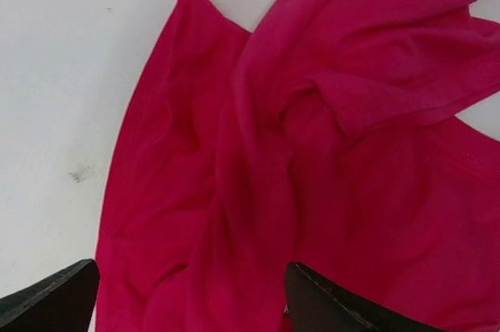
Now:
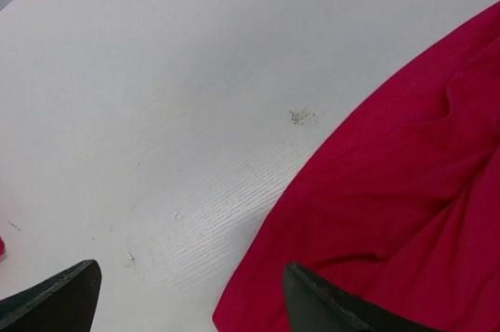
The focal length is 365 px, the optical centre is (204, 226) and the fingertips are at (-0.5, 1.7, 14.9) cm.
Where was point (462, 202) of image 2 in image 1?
[217, 193]
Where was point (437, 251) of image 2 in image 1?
[216, 243]
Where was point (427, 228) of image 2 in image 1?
[204, 226]
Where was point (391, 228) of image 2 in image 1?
[183, 236]
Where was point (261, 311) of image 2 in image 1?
out of view
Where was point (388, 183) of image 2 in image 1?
[165, 198]
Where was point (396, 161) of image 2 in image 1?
[162, 177]
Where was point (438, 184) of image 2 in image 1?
[198, 182]
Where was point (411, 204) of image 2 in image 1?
[188, 209]
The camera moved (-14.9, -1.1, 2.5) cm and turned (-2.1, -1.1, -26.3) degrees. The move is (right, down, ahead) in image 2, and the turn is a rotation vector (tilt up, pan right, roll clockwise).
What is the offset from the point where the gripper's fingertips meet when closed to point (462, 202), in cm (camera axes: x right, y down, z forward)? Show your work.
In image 1: (217, 193)
Lens distortion: small
Corrected for the turn = (217, 193) rotated by (2.1, 1.1, 26.3) degrees = (240, 191)
Parallax in x = 240 - 462 = -222 px
Pixels from centre = 240 - 204 = 36 px
Depth = (focal length · move right - pixels from centre · move ahead) / parallax = (365 · (-14.9) - 36 · 2.5) / (-222) = (-5438.5 - 90) / (-222) = -5528.5 / (-222) = 24.9 cm
Right of the camera ≈ 17.9 cm
Down from the camera ≈ -1.7 cm
From the fingertips = (right, down, depth) - fingertips = (17.9, -1.7, 24.9) - (-0.5, 1.7, 14.9) = (18.4, -3.4, 10.0) cm
Between the fingers? no
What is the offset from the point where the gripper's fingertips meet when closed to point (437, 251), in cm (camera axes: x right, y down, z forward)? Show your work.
In image 1: (216, 243)
Lens distortion: small
Corrected for the turn = (216, 243) rotated by (2.1, 1.1, 26.3) degrees = (217, 235)
Parallax in x = 217 - 437 = -220 px
Pixels from centre = 217 - 204 = 13 px
Depth = (focal length · move right - pixels from centre · move ahead) / parallax = (365 · (-14.9) - 13 · 2.5) / (-220) = (-5438.5 - 32.5) / (-220) = -5471 / (-220) = 24.9 cm
Right of the camera ≈ 16.1 cm
Down from the camera ≈ 1.7 cm
From the fingertips = (right, down, depth) - fingertips = (16.1, 1.7, 24.9) - (-0.5, 1.7, 14.9) = (16.6, 0.0, 10.0) cm
Between the fingers? no
